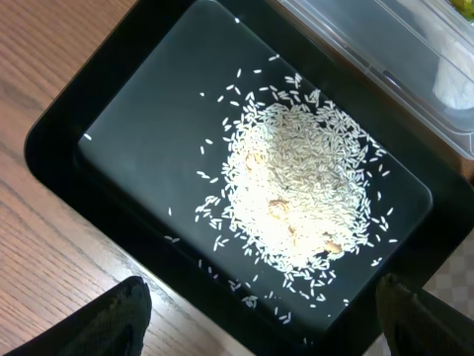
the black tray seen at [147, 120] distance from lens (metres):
0.246
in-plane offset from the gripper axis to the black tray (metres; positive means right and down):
(-0.087, -0.004)
